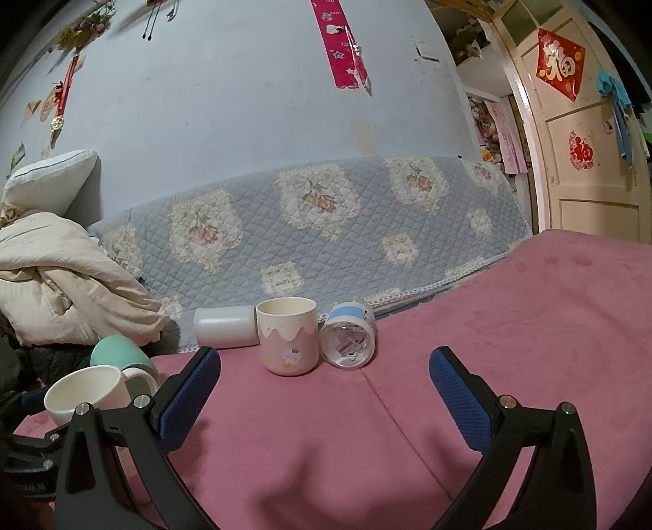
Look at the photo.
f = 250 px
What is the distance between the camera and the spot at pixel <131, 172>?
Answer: about 0.541 m
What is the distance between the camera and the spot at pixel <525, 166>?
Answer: about 2.119 m
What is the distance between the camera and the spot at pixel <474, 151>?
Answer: about 0.724 m
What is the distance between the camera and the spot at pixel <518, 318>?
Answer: about 0.283 m
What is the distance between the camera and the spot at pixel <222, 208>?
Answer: about 0.543 m
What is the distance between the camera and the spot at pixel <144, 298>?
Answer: about 0.397 m
